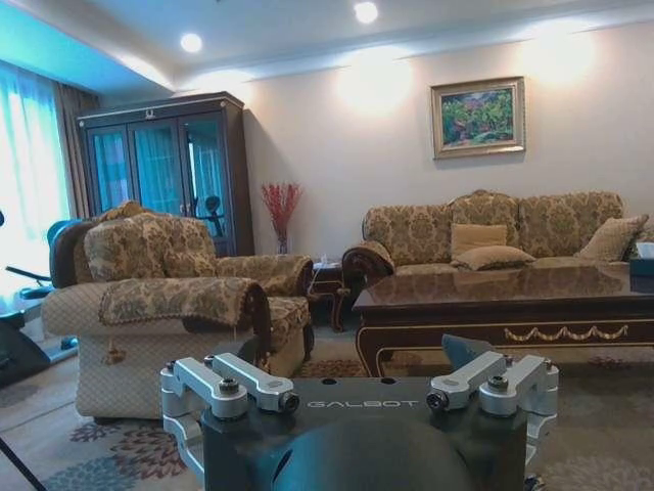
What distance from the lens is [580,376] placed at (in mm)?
2015

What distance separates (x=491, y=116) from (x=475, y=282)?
2.131 metres

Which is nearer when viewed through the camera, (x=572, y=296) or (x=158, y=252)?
(x=572, y=296)

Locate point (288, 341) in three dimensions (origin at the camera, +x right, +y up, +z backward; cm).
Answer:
(-21.5, -48.3, -216.4)

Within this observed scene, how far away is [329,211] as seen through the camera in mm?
3890

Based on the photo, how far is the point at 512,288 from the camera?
181.3cm

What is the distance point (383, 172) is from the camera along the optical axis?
148.51 inches

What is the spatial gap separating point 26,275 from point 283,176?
7.364 feet

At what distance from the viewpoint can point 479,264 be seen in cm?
277.1

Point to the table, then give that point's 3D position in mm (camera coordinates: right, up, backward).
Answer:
(511, 307), at (731, -225, -1605)

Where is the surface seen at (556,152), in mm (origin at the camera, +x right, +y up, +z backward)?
(1982, 855, -3481)

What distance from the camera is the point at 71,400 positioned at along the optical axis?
214.8 cm

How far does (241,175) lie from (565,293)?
9.831 feet

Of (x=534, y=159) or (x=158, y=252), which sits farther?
(x=534, y=159)

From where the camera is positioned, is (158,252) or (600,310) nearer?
(600,310)

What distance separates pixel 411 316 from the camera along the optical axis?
1.696 m

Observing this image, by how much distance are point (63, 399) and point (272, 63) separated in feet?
10.678

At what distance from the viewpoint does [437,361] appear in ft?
7.786
